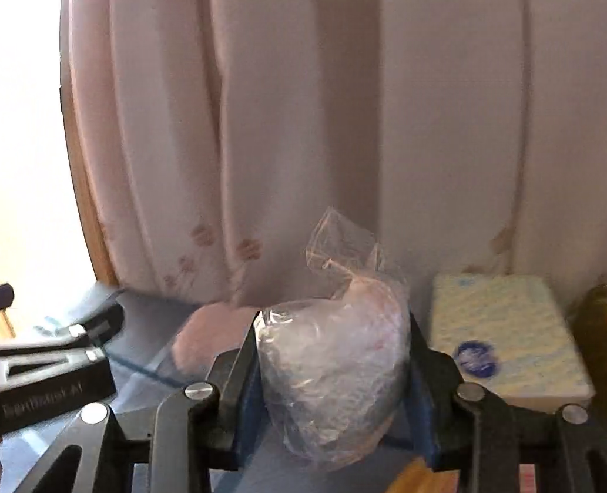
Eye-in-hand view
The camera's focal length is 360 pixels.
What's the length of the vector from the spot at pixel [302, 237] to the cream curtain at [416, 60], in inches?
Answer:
About 5.6 in, straight-line.
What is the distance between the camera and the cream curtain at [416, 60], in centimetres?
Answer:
The cream curtain at [416, 60] sits about 18.5 cm away.
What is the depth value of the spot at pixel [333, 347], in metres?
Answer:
I'd say 0.093 m.
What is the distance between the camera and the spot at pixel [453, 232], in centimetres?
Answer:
Close to 23.8 cm.
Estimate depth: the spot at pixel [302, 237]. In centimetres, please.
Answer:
Maybe 25.7 cm.
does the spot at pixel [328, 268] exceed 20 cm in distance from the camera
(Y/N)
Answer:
N
